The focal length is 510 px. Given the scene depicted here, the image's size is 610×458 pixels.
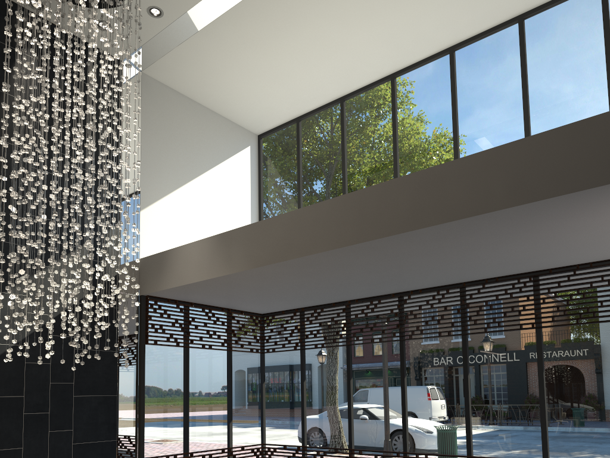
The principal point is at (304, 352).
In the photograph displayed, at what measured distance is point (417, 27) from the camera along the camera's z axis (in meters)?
6.35

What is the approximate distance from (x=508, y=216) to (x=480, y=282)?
2.34 metres

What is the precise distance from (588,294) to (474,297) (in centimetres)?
123

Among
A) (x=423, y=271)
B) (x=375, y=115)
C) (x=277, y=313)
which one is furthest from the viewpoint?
(x=277, y=313)

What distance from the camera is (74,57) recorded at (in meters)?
6.35

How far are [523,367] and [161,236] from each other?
5.03 meters

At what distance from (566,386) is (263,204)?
556 centimetres

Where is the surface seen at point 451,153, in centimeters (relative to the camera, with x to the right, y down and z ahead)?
(189, -257, 664)

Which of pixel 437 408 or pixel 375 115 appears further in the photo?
pixel 375 115

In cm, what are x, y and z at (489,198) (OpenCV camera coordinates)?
(141, -118, 394)

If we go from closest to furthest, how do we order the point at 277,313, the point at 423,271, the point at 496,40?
the point at 423,271
the point at 496,40
the point at 277,313

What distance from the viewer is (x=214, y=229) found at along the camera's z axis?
7963 mm

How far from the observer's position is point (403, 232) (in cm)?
439

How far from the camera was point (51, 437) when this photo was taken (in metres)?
5.82

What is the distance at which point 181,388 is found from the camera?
7273 mm

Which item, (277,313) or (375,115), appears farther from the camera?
(277,313)

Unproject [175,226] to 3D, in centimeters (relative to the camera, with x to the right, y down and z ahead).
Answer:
(-186, -181, 738)

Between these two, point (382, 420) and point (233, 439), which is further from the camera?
point (233, 439)

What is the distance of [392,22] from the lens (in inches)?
246

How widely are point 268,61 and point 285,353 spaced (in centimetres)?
415

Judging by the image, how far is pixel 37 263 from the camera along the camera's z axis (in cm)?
438

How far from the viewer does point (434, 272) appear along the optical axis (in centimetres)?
585

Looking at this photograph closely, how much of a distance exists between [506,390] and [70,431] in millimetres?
5127
